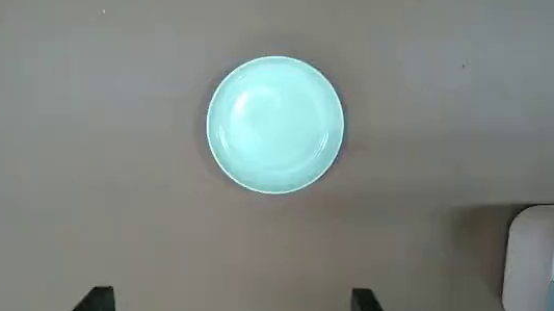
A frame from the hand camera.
> Looking at the green plate, how wide is it?
7.8 in.
> How far does the green plate lie from the point of view of this shot?
23.7 in.
